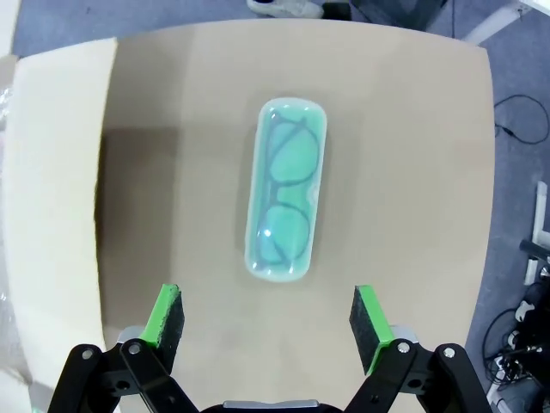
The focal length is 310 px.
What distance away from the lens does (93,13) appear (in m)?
1.019

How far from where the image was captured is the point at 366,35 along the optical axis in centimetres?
26.1

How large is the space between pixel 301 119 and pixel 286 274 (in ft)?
0.465

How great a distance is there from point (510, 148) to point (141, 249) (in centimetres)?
127.8

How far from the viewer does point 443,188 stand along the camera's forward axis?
0.908 ft

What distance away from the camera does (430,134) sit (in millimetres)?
270

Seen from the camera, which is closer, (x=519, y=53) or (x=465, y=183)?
(x=465, y=183)

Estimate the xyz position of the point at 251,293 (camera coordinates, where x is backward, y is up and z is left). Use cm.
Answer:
(-30.9, -8.3, 2.5)

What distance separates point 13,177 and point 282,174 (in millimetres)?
255

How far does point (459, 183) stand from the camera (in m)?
0.275

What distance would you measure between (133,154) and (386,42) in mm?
280

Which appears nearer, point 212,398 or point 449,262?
point 449,262

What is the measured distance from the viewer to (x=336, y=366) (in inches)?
12.41

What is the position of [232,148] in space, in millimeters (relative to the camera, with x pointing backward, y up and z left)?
(-288, 60, 41)

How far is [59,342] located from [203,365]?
0.548 ft

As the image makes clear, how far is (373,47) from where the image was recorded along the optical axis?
0.861 ft

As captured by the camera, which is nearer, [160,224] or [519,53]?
[160,224]

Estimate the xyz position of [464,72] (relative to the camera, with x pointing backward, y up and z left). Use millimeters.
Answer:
(-257, 144, -195)

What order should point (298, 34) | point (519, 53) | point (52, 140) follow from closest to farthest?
point (52, 140) < point (298, 34) < point (519, 53)

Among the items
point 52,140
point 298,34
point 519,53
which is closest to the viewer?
point 52,140

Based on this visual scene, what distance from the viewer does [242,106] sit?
0.922 feet

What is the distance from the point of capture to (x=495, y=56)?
2.974ft

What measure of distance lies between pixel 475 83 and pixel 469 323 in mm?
264
